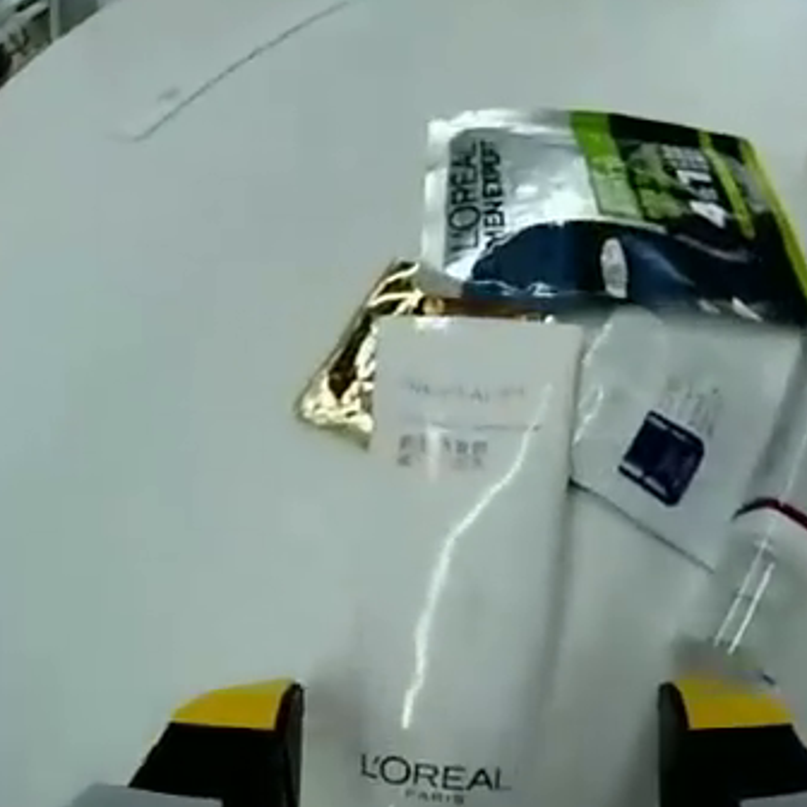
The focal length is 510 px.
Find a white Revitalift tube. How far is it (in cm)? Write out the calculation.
Position in the image: (471, 392)
Edges: (365, 602), (552, 617)
Apparent size = √((552 − 365)² + (617 − 602)²) = 188 px
True size ≈ 5.2 cm
Distance = focal length × true size ÷ apparent size = 510 × 5.2 ÷ 188 = 14.1 cm
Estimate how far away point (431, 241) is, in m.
0.169
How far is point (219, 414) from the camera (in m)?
0.154
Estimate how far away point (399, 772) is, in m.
0.120
